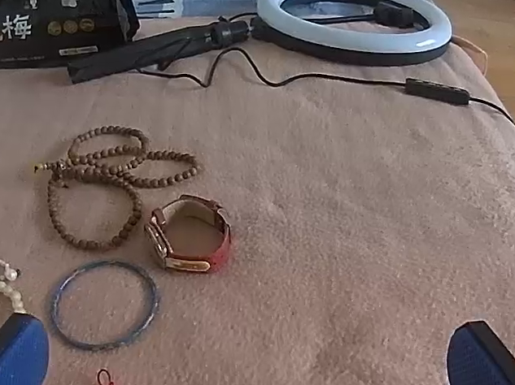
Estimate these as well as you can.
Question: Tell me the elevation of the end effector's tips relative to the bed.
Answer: Around 5.9 inches

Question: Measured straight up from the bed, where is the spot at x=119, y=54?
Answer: Around 1.0 inches

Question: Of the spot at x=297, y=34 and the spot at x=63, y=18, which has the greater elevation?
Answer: The spot at x=63, y=18

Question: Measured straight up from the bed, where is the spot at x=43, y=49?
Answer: Around 1.1 inches

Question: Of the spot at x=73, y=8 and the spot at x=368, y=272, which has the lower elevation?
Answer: The spot at x=368, y=272

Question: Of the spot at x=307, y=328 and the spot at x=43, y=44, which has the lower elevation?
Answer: The spot at x=307, y=328

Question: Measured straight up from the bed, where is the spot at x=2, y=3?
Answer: Around 3.5 inches

